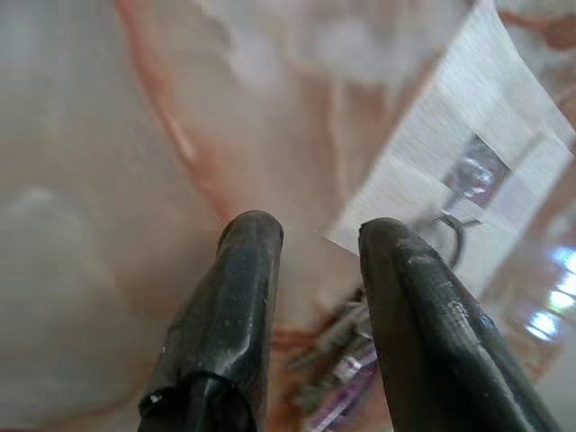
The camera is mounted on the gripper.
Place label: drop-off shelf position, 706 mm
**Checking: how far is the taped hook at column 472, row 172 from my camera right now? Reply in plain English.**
The depth is 6.4 inches.

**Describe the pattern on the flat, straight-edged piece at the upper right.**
It has a faint checked pattern of paler and slightly darker squares.

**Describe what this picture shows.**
Two dark gripper fingers reach over a blurry, pale surface with reddish-brown streaks, near a pale checked piece with a curved metal item on it and some metallic and purple objects below.

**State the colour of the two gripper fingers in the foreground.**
The gripper fingers are black or very dark grey.

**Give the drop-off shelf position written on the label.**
706 mm

